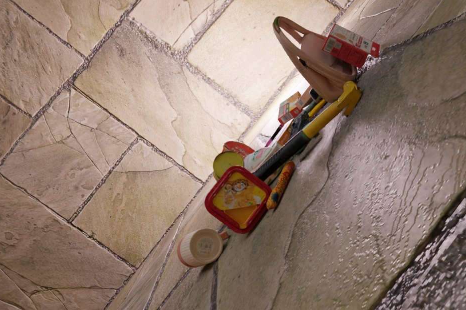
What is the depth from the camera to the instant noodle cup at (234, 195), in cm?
97.5
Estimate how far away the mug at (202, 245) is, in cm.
106.6
